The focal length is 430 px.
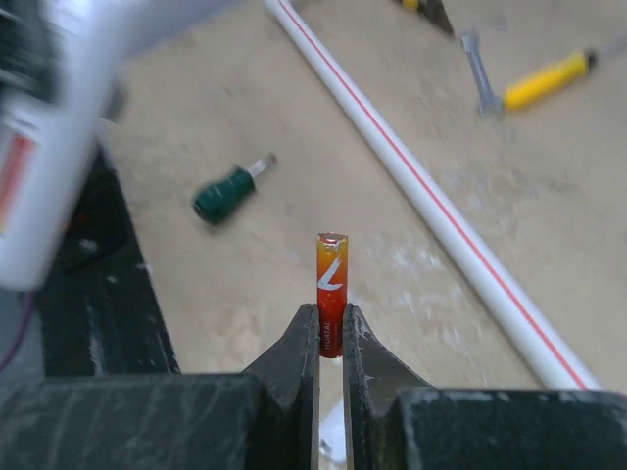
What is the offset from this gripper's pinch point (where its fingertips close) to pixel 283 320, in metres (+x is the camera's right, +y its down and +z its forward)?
(-0.030, 0.038, 0.182)

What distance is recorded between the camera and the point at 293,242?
37.1cm

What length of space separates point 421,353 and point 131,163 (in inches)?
15.56

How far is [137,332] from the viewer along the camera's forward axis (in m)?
0.365

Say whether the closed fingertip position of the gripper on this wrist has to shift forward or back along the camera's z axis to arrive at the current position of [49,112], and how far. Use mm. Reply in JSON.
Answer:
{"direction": "forward", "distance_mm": 25}

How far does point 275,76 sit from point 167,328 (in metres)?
0.326

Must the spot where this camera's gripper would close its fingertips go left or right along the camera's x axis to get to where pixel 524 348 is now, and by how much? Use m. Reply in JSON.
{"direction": "right", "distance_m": 0.123}

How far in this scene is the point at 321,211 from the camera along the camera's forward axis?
1.252ft

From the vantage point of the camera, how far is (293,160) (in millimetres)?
430

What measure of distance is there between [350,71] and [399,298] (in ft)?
0.962

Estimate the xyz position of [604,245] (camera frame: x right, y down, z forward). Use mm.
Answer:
(208, 7, 289)

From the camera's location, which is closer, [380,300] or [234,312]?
[380,300]

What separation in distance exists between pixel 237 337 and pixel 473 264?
0.185 m

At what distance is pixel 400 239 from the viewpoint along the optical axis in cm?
34.1

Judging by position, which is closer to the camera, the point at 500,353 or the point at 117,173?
the point at 500,353

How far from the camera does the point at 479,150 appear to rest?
370 mm

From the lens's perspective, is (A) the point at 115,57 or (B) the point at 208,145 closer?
(A) the point at 115,57

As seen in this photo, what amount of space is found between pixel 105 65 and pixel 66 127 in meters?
0.030

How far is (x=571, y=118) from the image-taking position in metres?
0.361

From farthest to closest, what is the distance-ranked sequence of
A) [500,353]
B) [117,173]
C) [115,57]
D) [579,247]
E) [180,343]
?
[117,173] > [180,343] > [579,247] > [500,353] > [115,57]

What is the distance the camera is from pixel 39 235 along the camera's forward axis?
0.187 meters

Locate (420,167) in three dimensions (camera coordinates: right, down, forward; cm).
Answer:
(8.9, -5.5, 34.9)

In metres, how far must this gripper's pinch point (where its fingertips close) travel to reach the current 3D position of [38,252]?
0.135

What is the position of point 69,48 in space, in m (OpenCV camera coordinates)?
(-0.094, -0.072, 0.168)

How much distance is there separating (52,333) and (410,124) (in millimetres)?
382

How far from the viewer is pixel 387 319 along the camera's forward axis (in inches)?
12.03

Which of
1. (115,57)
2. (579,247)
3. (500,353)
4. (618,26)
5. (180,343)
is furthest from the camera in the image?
(618,26)
